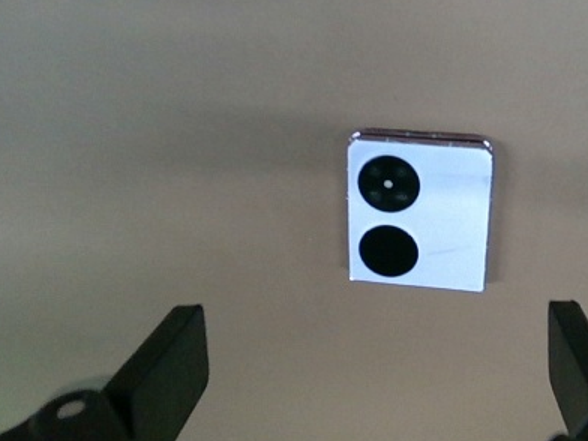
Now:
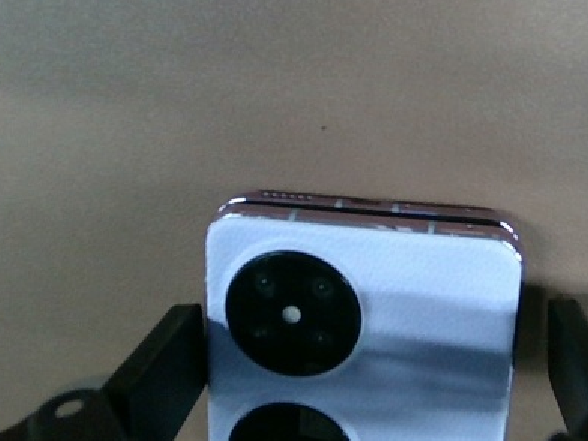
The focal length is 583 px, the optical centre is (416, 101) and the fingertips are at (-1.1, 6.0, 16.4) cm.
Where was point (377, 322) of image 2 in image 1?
[427, 186]
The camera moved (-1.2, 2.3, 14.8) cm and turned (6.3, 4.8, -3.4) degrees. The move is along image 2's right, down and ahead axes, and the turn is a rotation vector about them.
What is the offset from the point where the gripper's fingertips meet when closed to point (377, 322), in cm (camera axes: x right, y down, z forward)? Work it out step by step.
Same point in image 1: (427, 186)
Lens distortion: small
Corrected for the turn = (427, 186) rotated by (-6.3, -4.8, 3.4) degrees = (371, 252)
Shift in y = 252 − 322 = -70 px
Pixels from centre = 252 − 101 = 151 px
Depth = (focal length × move down − pixels from centre × move ahead) ÷ shift = (583 × 2.3 − 151 × 14.8) ÷ (-70) = (1340.9 − 2234.8) ÷ (-70) = -893.9 ÷ (-70) = 12.8 cm
Right of the camera = (x − centre x) × depth ÷ focal length = (377 − 416) × 12.8 ÷ 583 = -0.9 cm
Down from the camera = (y − centre y) × depth ÷ focal length = (322 − 101) × 12.8 ÷ 583 = 4.9 cm
From the fingertips = (right, down, depth) − fingertips = (-0.9, 4.9, 12.8) − (-1.1, 6.0, 16.4) = (0.2, -1.1, -3.6) cm
Between the fingers? maybe
